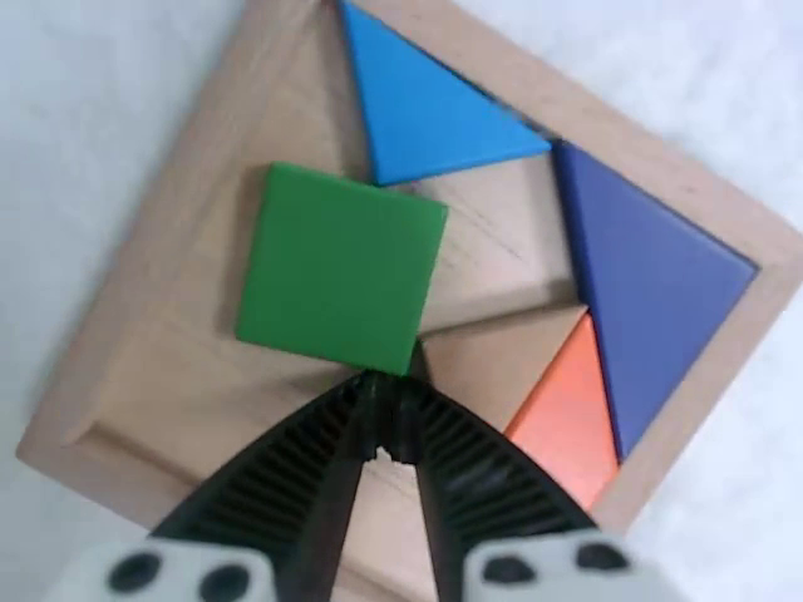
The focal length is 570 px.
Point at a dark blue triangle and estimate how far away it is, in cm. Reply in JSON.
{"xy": [653, 289], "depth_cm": 11.7}
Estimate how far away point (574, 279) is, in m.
0.12
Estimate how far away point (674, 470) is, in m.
0.13
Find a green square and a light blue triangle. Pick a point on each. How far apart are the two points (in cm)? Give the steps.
Green square: pixel (341, 269), depth ≈ 11.6 cm
Light blue triangle: pixel (427, 105), depth ≈ 11.3 cm
Gap across the image ≈ 3.6 cm
Depth gap = 11.6 - 11.3 = 0.3 cm
Total distance = √(gap across the image² + depth gap²) = √(3.6² + 0.3²) = 3.6 cm
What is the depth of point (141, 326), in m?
0.12
